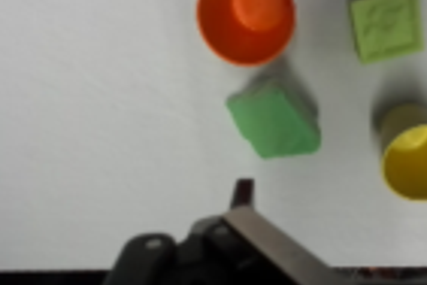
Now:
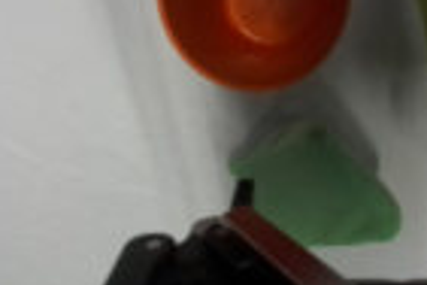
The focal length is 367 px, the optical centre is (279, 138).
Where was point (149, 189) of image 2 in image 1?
[175, 113]
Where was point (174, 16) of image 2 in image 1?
[204, 21]
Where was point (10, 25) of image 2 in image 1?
[94, 1]
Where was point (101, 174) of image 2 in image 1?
[144, 101]
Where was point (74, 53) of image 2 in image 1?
[133, 22]
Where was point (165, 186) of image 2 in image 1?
[184, 112]
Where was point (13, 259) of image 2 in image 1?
[82, 150]
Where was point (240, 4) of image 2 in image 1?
[241, 4]
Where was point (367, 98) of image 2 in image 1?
[314, 69]
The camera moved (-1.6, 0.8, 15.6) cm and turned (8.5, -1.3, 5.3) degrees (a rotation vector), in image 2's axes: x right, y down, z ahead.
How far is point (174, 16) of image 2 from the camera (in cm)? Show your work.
In image 1: (204, 21)
Lens distortion: small
Without the rotation = (204, 21) rotated by (-8.5, 1.3, -5.3) degrees = (207, 86)
Parallax in y = 86 - 16 = 70 px
Pixels from centre = 86 - 138 = -52 px
Depth = (focal length · move down - pixels from centre · move ahead) / parallax = (367 · 0.8 - (-52) · 15.6) / 70 = (293.6 - (-811.2)) / 70 = 1104.8 / 70 = 15.8 cm
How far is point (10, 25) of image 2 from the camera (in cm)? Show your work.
In image 1: (94, 1)
Lens distortion: small
Without the rotation = (94, 1) rotated by (-8.5, 1.3, -5.3) degrees = (102, 77)
Parallax in x = 102 - 10 = 92 px
Pixels from centre = 102 - 279 = -177 px
Depth = (focal length · move right - pixels from centre · move ahead) / parallax = (367 · (-1.6) - (-177) · 15.6) / 92 = (-587.2 - (-2761.2)) / 92 = 2174 / 92 = 23.6 cm
